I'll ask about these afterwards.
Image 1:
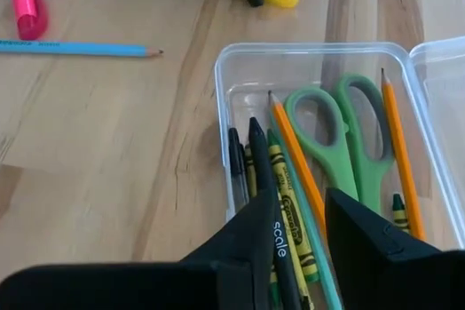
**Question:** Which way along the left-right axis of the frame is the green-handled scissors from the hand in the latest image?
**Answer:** right

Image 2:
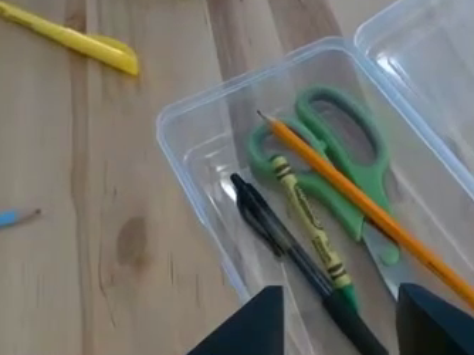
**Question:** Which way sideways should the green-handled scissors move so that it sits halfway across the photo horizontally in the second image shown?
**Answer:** left

